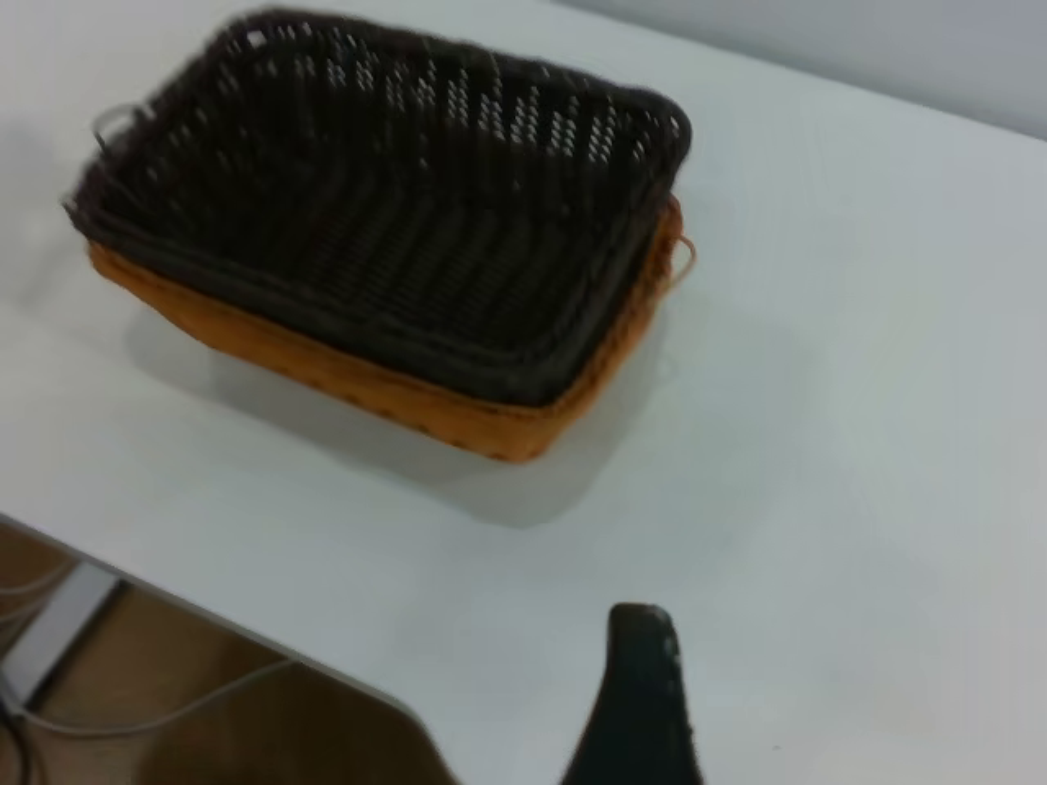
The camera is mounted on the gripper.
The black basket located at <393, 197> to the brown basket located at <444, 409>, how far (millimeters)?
202 millimeters.
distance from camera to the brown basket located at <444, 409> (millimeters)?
517 millimeters.
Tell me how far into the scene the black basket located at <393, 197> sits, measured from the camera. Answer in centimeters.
65.7 centimeters.
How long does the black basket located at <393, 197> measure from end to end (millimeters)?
297 millimeters.
